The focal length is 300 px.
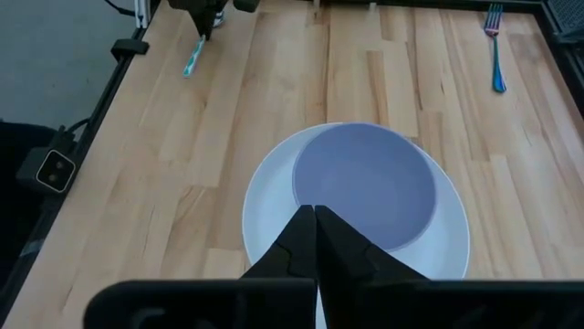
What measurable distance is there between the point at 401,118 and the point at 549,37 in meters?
0.340

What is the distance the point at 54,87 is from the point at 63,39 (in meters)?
0.355

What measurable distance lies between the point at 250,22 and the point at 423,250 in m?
0.480

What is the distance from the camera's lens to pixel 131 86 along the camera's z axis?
1.554ft

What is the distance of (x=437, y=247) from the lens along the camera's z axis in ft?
1.128

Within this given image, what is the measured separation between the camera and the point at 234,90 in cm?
47.0

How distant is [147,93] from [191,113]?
86 millimetres

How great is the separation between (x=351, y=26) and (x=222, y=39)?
0.782ft

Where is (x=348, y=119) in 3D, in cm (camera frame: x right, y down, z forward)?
(8.6, -7.1, 44.4)

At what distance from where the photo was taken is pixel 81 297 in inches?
12.83

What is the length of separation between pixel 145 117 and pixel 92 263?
213 mm

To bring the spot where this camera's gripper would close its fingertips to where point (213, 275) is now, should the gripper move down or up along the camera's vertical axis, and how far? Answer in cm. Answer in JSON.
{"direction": "down", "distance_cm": 10.6}

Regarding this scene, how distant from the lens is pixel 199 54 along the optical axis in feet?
1.667

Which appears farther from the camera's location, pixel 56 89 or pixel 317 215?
pixel 56 89

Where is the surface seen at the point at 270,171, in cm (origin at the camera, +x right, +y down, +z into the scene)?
(-2.6, 0.6, 38.3)

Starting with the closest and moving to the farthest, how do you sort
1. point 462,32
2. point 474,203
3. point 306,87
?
point 474,203 < point 306,87 < point 462,32

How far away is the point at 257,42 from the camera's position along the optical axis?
1.717 feet

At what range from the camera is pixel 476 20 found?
0.555m

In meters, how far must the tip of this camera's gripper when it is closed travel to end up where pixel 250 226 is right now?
0.251

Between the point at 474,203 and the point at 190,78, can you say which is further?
the point at 190,78

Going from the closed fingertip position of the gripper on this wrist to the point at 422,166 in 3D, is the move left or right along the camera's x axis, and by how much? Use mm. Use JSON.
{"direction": "right", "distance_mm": 132}

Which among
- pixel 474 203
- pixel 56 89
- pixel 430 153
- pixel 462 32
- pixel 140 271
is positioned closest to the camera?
pixel 140 271

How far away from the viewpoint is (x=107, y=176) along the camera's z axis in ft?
1.303

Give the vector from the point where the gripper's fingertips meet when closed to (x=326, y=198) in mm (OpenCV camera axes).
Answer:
(32, 21, 252)

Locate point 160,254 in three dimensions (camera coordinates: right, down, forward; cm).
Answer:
(-15.5, 10.4, 34.9)

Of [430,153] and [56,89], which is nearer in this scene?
[430,153]

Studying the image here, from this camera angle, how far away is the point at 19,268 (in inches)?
13.43
